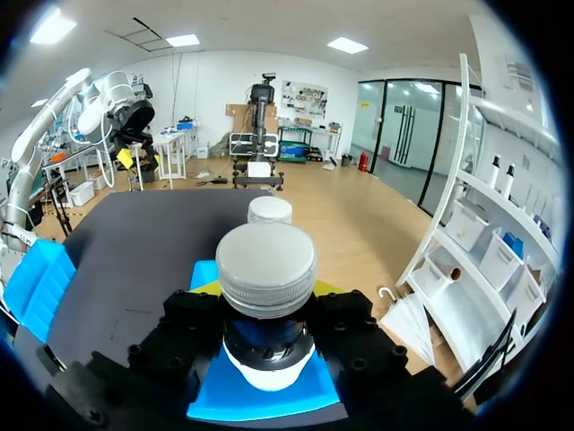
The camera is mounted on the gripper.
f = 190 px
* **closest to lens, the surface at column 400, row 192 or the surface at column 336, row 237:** surface at column 336, row 237
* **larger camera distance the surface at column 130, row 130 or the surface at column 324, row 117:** surface at column 324, row 117
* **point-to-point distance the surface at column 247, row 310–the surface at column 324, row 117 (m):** 4.75
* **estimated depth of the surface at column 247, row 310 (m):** 0.07
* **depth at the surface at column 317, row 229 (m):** 1.89
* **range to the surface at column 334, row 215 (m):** 2.15
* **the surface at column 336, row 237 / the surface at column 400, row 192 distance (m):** 2.30
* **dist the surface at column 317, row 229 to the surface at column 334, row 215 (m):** 0.39
